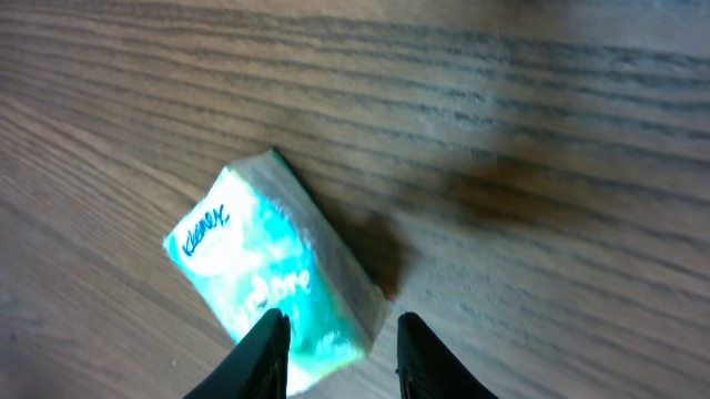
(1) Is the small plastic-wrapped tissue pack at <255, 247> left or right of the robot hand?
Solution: Left.
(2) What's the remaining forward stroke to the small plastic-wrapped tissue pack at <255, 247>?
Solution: 2.1 cm.
